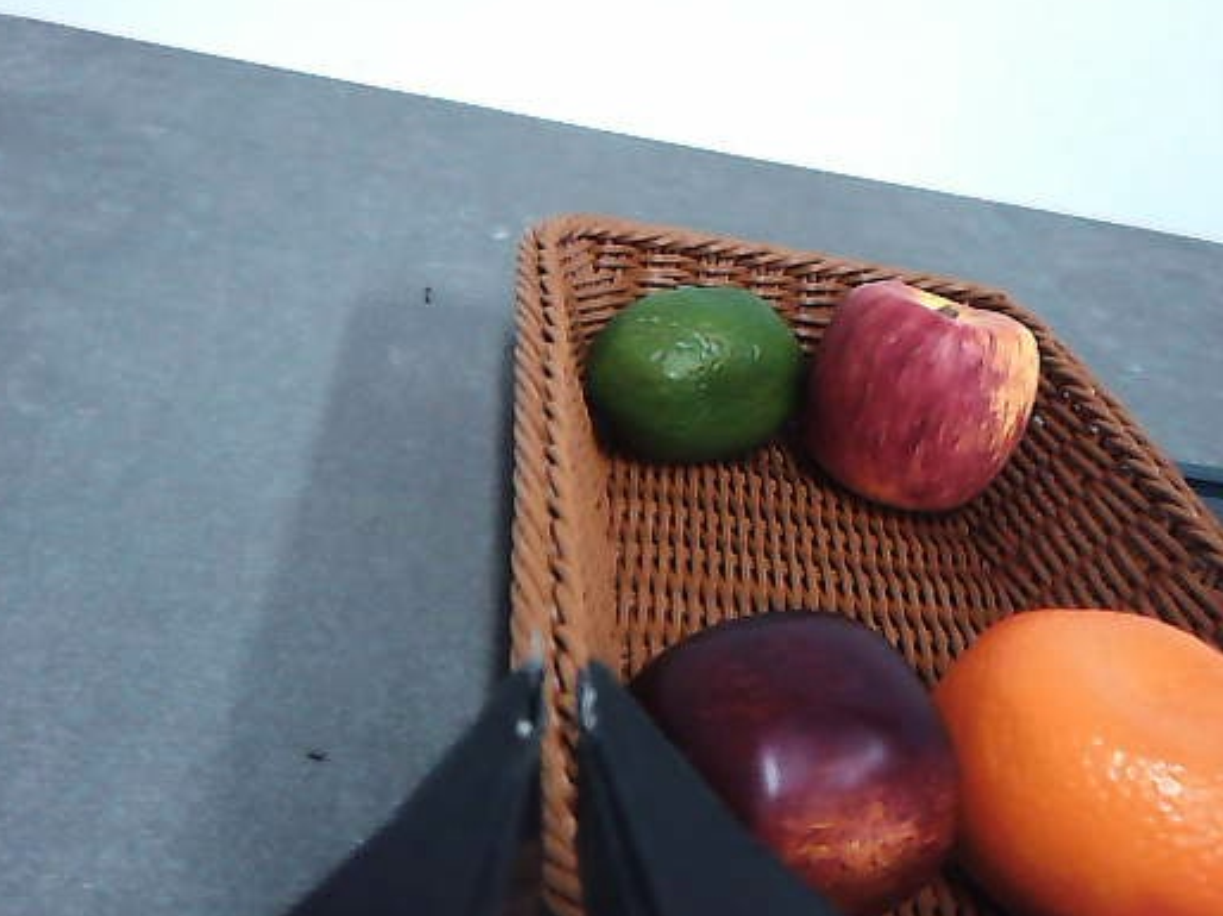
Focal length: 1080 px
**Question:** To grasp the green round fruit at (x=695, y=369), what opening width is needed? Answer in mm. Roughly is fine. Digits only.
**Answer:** 73

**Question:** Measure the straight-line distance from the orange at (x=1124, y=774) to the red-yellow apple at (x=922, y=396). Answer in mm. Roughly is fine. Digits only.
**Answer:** 147

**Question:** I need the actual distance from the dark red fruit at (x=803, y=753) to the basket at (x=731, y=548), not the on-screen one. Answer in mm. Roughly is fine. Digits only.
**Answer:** 143

